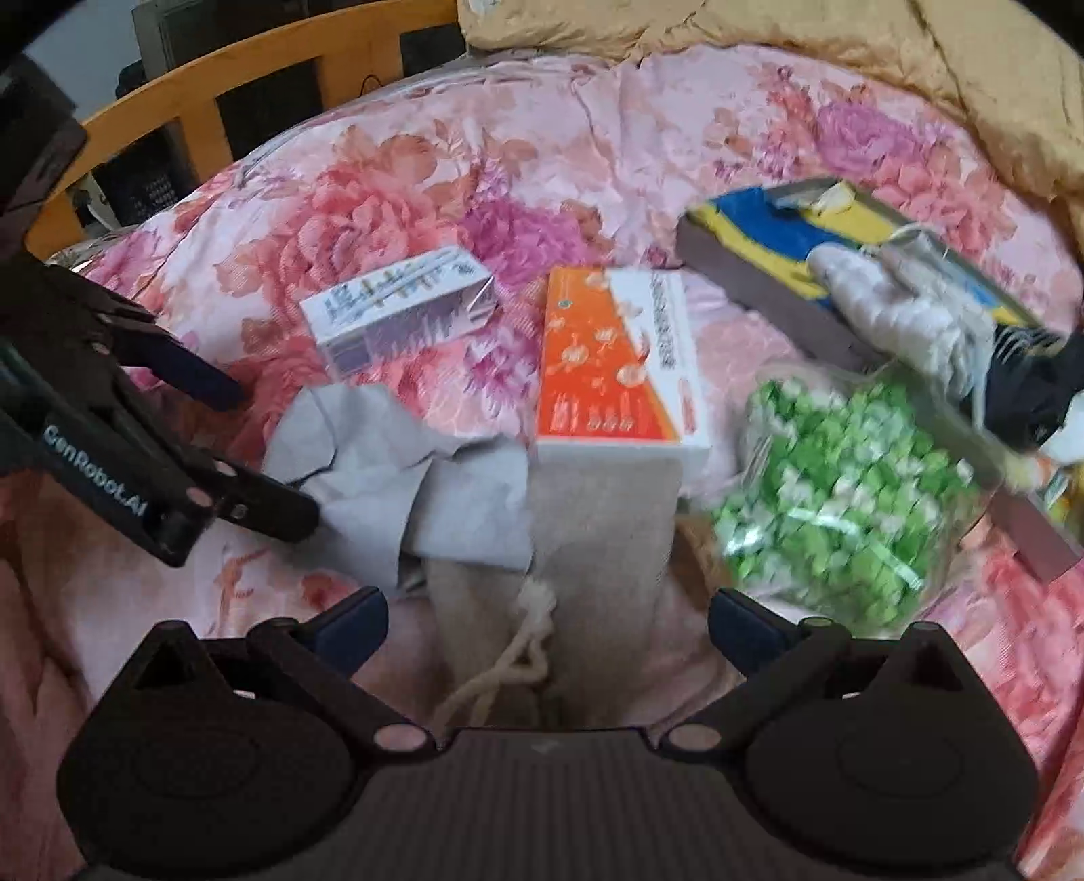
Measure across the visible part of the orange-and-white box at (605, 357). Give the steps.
Real span ≈ 7.8 cm
Edges: (541, 354), (698, 363)
Span in pixels = √((698 − 541)² + (363 − 354)²) = 157 px
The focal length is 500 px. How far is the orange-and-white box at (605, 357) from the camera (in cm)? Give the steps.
Distance from the camera = focal length × real span ÷ span in pixels = 500 × 7.8 ÷ 157 = 24.8 cm
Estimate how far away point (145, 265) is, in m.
0.26
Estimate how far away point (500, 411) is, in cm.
24.7
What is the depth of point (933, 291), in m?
0.18
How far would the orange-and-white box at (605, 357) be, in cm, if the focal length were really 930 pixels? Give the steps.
Distance from the camera = focal length × real span ÷ span in pixels = 930 × 7.8 ÷ 157 = 46.2 cm
